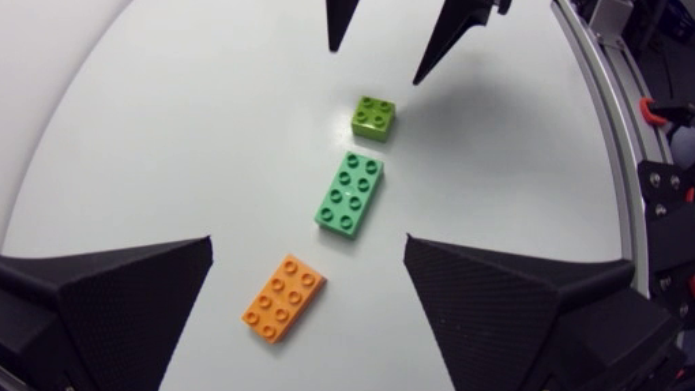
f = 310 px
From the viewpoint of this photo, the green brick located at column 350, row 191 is 0.237 meters away.
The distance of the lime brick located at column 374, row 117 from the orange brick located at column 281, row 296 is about 0.161 meters.
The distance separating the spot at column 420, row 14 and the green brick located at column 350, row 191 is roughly 0.253 meters.
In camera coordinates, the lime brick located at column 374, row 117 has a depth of 0.257 meters.
